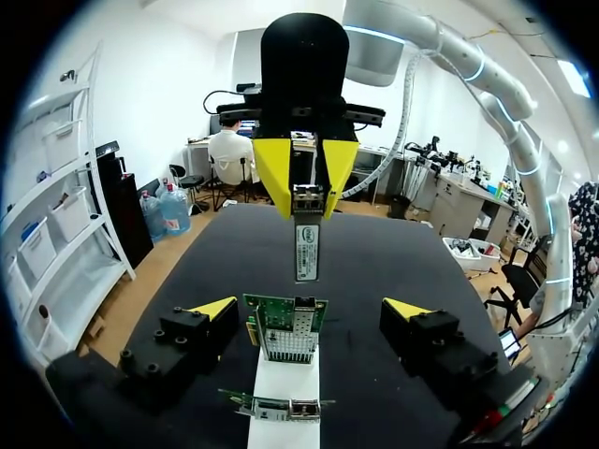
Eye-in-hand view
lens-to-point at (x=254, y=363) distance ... 21.1 centimeters
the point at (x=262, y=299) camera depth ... 14.3 centimeters
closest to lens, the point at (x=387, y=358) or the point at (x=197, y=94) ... the point at (x=387, y=358)
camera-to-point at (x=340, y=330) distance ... 27.0 centimeters
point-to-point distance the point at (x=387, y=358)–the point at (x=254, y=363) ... 19.0 centimeters
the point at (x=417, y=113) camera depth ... 223.9 centimeters
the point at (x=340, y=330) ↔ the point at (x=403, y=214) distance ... 225.1 centimeters
